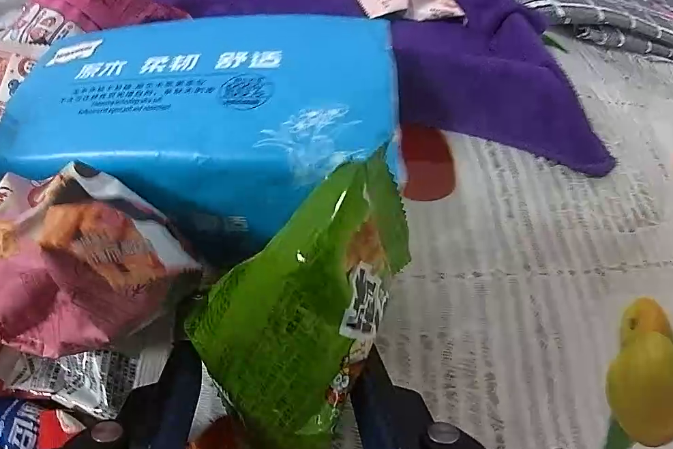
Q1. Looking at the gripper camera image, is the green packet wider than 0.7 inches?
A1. yes

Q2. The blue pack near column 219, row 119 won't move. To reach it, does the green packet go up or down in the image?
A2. up

